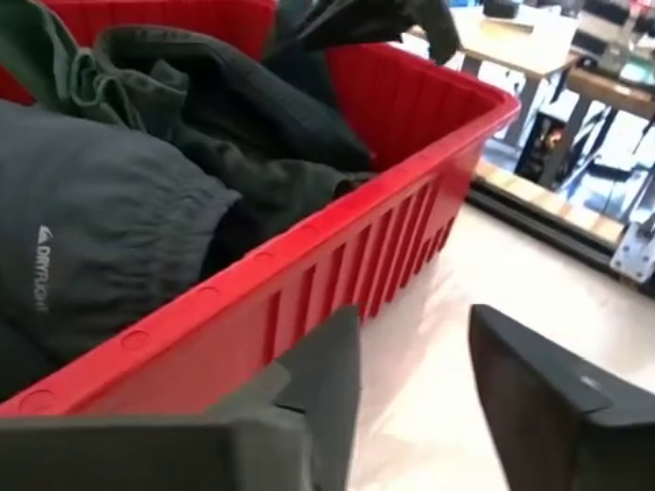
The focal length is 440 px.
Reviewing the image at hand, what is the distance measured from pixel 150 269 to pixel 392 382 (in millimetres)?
263

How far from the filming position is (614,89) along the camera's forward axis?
1444mm

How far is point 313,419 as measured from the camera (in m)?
0.061

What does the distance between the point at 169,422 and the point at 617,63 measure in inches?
79.13

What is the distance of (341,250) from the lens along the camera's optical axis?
11.41 inches

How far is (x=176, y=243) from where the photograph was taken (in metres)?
0.271

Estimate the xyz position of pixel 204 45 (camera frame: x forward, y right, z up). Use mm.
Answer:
(388, -104, 170)

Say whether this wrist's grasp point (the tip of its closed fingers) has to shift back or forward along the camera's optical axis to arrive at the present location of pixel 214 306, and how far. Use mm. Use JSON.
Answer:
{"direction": "forward", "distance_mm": 88}

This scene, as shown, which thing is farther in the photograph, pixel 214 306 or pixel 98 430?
pixel 214 306

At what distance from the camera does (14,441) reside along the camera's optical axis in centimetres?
3.8

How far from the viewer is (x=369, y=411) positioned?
1.318 feet

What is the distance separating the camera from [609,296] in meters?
0.586

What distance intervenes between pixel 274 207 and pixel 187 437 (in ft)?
1.090

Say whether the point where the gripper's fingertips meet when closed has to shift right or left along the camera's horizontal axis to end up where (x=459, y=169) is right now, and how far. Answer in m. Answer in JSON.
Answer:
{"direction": "right", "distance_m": 0.111}

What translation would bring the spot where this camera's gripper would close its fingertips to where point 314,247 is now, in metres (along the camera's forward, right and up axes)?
(0.132, -0.028, 0.019)

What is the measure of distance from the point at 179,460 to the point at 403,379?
0.423 metres

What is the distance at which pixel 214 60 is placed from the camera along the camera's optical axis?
394 millimetres

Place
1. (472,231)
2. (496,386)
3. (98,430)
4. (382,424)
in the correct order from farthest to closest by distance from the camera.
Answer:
(472,231), (382,424), (496,386), (98,430)

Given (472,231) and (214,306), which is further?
(472,231)

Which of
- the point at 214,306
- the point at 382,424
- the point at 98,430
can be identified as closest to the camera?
the point at 98,430

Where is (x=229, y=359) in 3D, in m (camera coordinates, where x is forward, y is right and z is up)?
(0.236, -0.050, -0.060)

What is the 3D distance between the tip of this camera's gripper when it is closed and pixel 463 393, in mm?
363

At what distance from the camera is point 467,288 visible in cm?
56.6

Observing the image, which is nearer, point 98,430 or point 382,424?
point 98,430

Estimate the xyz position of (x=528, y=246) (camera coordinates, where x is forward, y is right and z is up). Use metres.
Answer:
(0.666, 0.317, -0.001)

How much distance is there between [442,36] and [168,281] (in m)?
0.232
